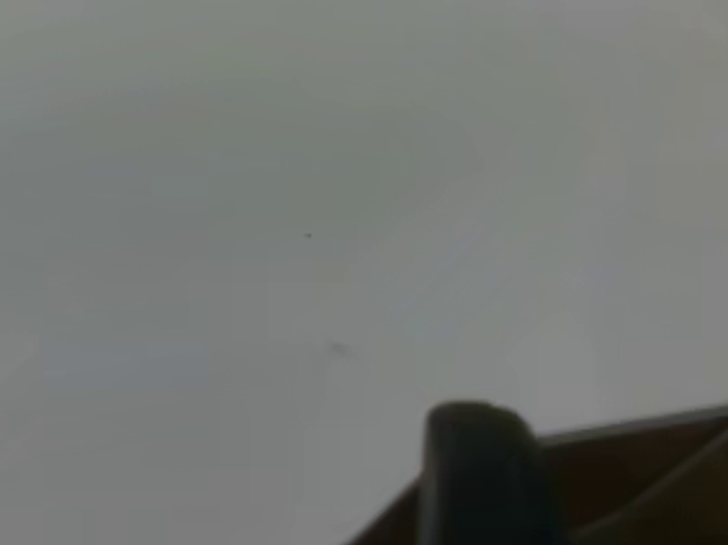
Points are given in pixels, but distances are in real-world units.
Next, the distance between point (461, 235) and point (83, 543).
approx 15.0 cm
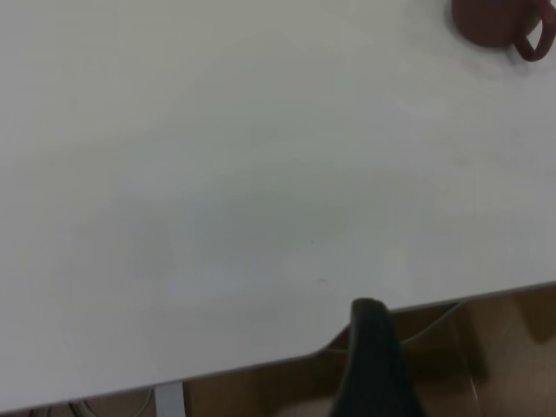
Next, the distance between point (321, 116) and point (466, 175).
approx 15.4 cm
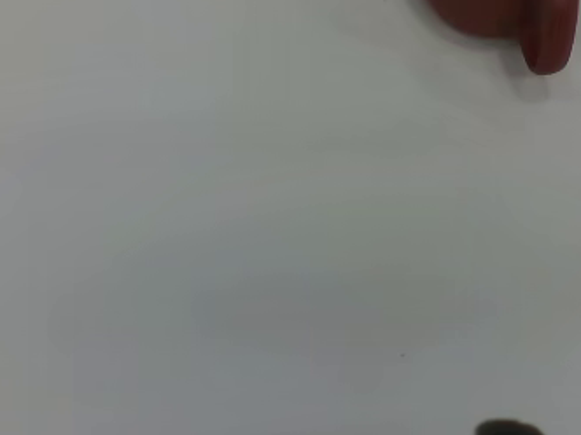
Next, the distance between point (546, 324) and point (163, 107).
approx 22.6 cm
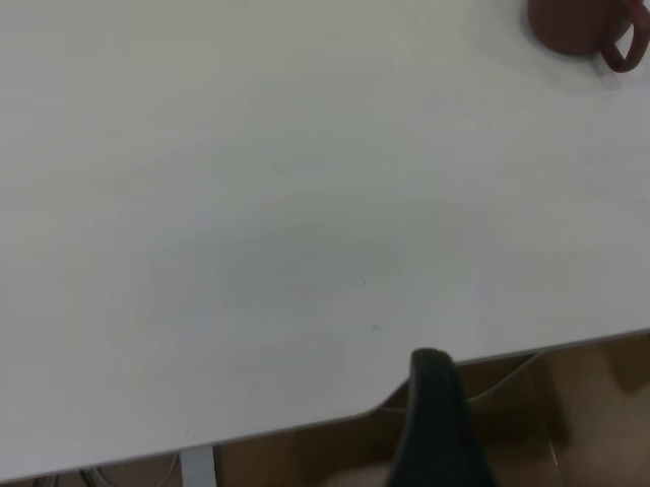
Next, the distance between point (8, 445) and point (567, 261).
approx 44.7 cm
